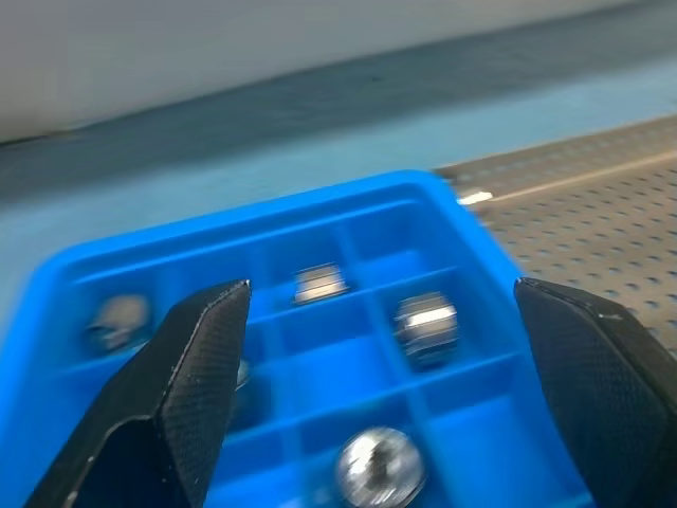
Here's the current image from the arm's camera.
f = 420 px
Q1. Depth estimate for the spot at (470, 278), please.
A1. about 0.198 m

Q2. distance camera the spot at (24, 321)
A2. about 0.195 m

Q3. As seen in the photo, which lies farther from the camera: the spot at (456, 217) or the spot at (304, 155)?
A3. the spot at (304, 155)

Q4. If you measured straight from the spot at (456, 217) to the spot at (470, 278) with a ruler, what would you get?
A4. about 0.032 m

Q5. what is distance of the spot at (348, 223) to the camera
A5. about 0.232 m

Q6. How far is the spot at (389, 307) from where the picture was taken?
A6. about 0.210 m

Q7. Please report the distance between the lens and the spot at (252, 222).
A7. about 0.223 m

